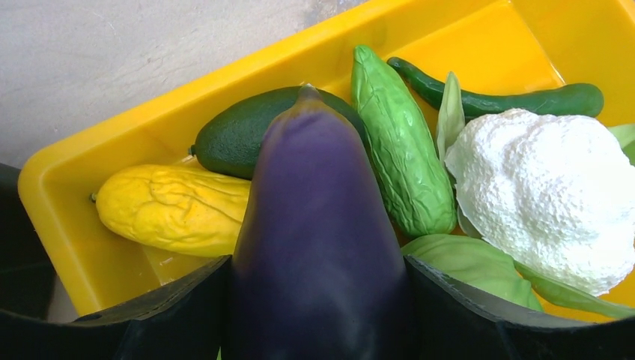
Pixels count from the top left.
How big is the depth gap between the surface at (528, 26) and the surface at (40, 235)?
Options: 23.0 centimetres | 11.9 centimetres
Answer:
11.9 centimetres
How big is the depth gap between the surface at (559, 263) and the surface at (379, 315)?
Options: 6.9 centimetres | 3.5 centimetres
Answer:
6.9 centimetres
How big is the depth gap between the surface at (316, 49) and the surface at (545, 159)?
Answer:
2.6 centimetres.
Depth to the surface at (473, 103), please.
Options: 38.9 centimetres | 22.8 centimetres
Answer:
22.8 centimetres
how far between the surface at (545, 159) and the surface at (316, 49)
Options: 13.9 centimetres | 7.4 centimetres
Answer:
13.9 centimetres
